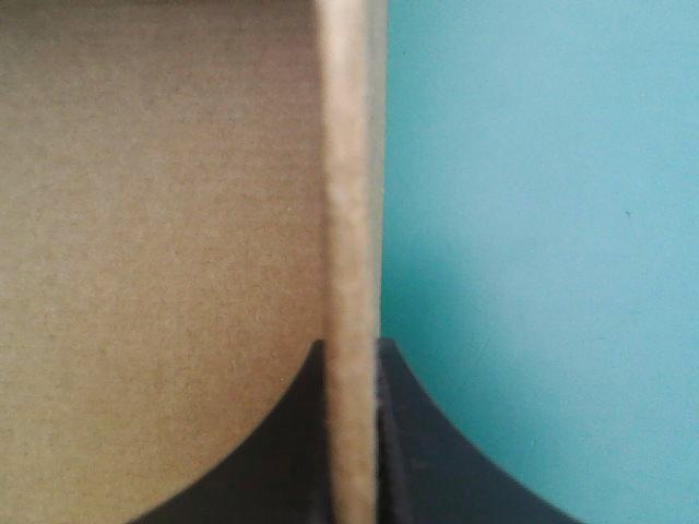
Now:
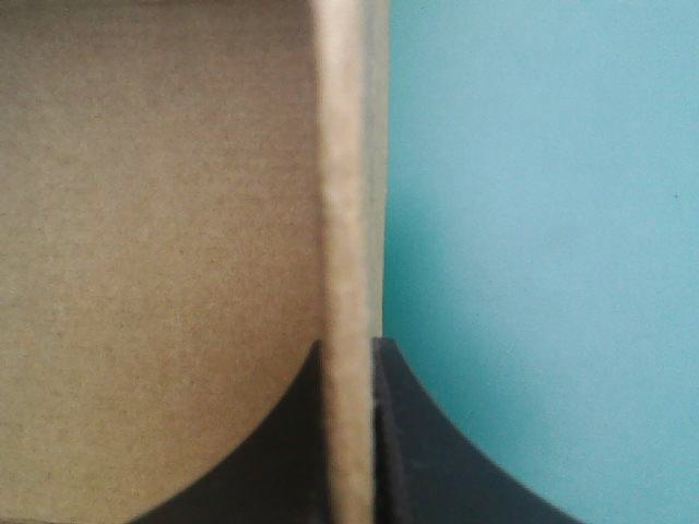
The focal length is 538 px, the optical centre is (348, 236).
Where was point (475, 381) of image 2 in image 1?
[450, 381]
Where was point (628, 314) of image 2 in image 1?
[585, 320]
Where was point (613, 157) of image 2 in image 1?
[571, 181]
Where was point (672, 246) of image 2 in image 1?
[624, 259]
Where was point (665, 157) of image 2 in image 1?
[618, 181]
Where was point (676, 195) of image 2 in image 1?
[628, 214]
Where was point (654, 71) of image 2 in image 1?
[608, 105]
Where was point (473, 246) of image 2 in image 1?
[449, 260]
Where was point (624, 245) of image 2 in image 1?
[581, 258]
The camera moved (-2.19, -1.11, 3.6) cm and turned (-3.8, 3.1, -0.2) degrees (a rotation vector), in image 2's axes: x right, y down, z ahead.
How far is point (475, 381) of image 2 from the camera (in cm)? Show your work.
Same point in image 1: (450, 381)
Lens distortion: small
Corrected for the turn = (450, 381) rotated by (3.8, -3.1, 0.2) degrees = (418, 343)
Shift in x = 418 - 475 = -57 px
Pixels from centre = 418 - 348 = 70 px
Depth = (focal length * move right - pixels from centre * move ahead) / shift = (538 * (-2.19) - 70 * 3.6) / (-57) = (-1178.22 - 252) / (-57) = -1430.22 / (-57) = 25.1 cm
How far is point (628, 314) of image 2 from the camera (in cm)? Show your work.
Same point in image 1: (585, 320)
Lens distortion: small
Corrected for the turn = (585, 320) rotated by (3.8, -3.1, 0.2) degrees = (549, 283)
Shift in x = 549 - 628 = -79 px
Pixels from centre = 549 - 348 = 201 px
Depth = (focal length * move right - pixels from centre * move ahead) / shift = (538 * (-2.19) - 201 * 3.6) / (-79) = (-1178.22 - 723.6) / (-79) = -1901.82 / (-79) = 24.1 cm
